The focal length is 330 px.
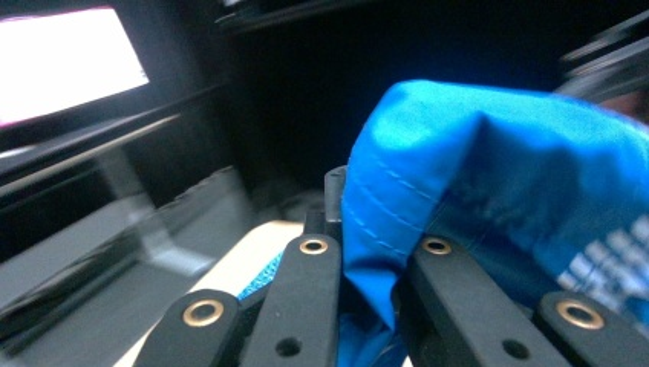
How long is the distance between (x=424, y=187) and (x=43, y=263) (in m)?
1.873

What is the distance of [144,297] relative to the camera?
1.566 meters

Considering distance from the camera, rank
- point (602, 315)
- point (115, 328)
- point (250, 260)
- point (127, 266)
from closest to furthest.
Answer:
point (602, 315), point (250, 260), point (115, 328), point (127, 266)

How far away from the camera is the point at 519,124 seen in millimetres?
68

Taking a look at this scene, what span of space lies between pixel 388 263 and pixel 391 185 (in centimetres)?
1.8

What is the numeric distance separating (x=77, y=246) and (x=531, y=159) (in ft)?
6.252

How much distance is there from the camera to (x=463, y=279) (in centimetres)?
6.6

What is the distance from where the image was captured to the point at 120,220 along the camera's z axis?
1683mm

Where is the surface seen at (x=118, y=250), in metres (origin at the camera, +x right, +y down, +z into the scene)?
(-1.275, 0.409, 2.042)

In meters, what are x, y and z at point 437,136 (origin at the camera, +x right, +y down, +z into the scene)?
(0.021, -0.009, 0.063)

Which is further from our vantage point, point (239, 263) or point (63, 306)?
point (63, 306)

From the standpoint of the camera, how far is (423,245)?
7.6 centimetres

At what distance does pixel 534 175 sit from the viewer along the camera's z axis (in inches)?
2.89

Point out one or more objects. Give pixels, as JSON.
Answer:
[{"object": "cap", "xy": [496, 190]}]

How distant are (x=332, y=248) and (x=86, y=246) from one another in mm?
1883

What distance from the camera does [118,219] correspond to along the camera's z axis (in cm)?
167.3

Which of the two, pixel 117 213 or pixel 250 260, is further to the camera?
pixel 117 213

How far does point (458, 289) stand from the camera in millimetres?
63
